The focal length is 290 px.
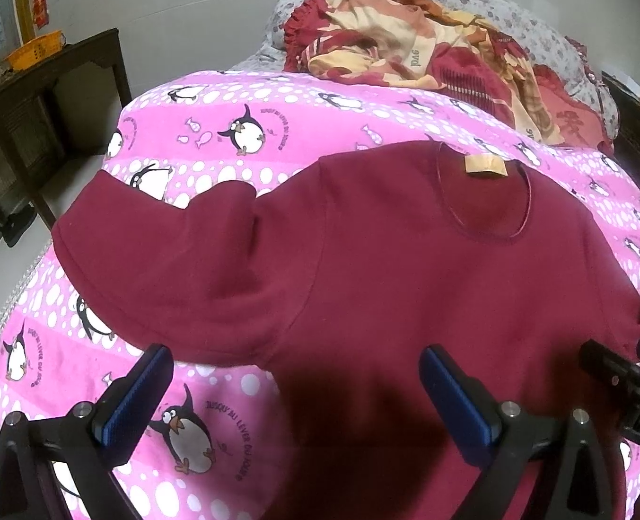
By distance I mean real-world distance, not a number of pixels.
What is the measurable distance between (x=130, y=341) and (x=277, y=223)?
0.491 feet

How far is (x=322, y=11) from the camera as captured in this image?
0.517 metres

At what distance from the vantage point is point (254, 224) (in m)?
0.229

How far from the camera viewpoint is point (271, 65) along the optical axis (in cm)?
75.3

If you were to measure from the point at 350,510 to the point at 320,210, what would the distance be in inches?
8.90

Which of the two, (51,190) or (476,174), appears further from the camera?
(51,190)

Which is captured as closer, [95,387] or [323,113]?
[95,387]

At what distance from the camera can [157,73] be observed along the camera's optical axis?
3.729 feet

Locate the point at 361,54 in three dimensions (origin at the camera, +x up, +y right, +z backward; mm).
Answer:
(388, 87, -450)

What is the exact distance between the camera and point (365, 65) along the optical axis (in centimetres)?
42.4

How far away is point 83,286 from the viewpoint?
19.1 cm

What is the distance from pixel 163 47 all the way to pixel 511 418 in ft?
5.576

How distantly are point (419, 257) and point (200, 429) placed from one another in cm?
20.6

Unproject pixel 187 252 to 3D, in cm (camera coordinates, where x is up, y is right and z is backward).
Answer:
(0.6, -10.1, -20.6)

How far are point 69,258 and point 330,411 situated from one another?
0.887ft

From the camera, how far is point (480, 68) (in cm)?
54.1

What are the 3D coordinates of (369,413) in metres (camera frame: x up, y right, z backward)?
(-0.095, 0.032, -0.161)

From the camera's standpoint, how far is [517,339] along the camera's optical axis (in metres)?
0.186

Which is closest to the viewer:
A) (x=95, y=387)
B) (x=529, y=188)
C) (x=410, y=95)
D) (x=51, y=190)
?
(x=95, y=387)

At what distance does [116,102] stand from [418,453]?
195.3 cm

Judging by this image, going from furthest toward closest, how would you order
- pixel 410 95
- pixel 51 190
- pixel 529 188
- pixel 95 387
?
pixel 51 190, pixel 410 95, pixel 529 188, pixel 95 387

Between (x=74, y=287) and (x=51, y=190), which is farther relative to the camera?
(x=51, y=190)

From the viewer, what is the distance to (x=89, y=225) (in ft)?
0.739
